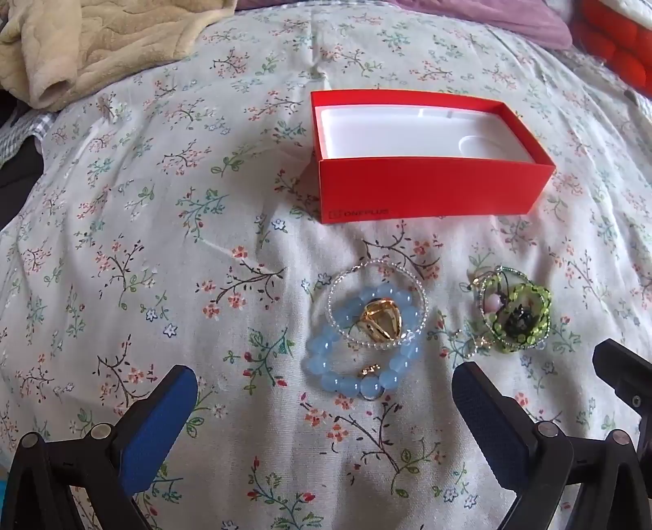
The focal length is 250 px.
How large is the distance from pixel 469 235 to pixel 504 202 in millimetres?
44

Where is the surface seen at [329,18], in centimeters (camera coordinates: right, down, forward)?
(0.4, -39.0, 33.2)

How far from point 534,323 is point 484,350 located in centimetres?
4.4

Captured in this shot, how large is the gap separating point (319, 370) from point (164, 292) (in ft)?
0.39

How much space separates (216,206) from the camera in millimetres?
219

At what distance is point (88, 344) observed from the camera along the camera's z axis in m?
0.17

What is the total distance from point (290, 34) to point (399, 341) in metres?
0.42

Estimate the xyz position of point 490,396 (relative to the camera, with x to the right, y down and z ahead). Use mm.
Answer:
(52, 39, 80)

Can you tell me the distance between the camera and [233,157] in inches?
9.59

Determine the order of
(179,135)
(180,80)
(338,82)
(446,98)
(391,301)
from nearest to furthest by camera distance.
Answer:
1. (391,301)
2. (446,98)
3. (179,135)
4. (338,82)
5. (180,80)

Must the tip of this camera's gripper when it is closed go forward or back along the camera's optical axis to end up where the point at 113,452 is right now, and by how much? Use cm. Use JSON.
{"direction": "back", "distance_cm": 7.8}

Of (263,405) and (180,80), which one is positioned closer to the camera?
(263,405)

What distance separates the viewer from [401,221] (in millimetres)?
211

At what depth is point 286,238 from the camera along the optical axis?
0.665 ft

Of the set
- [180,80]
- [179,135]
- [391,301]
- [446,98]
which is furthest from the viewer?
[180,80]

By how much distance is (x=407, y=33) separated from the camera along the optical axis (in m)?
0.32

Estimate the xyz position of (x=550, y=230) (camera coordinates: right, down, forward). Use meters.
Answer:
(0.191, -0.038, 0.202)

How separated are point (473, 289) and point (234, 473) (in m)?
0.19

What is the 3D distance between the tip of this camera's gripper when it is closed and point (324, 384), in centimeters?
4.2

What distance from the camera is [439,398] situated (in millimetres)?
154

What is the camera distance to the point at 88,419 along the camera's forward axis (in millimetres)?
142

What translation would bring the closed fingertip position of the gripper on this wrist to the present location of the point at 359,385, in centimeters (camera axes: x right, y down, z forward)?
(1.9, 2.9, 3.2)

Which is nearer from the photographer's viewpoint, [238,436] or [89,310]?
[238,436]

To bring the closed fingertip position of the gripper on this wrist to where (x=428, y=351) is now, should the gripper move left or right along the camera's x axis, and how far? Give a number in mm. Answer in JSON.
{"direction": "right", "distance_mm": 61}

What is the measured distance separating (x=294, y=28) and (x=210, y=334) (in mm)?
428

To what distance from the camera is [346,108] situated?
217 mm
